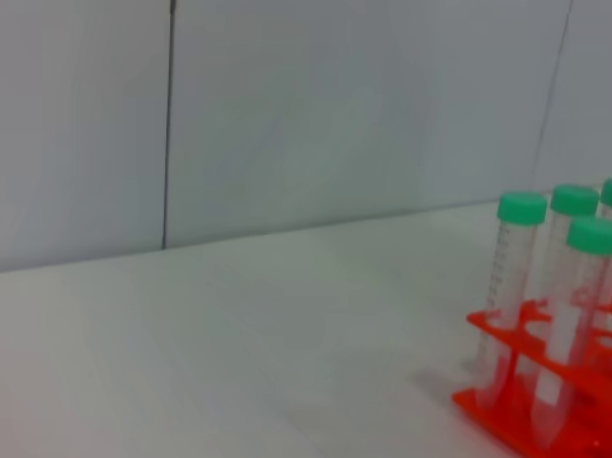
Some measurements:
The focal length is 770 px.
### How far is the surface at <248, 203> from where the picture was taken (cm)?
About 58.6 cm.

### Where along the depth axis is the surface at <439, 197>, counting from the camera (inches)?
About 27.7 in.

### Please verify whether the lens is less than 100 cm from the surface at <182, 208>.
Yes.

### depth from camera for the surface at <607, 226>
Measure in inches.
About 12.8 in.

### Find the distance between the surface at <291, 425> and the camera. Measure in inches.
About 14.6 in.

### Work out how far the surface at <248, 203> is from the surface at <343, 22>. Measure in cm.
About 15.1 cm.

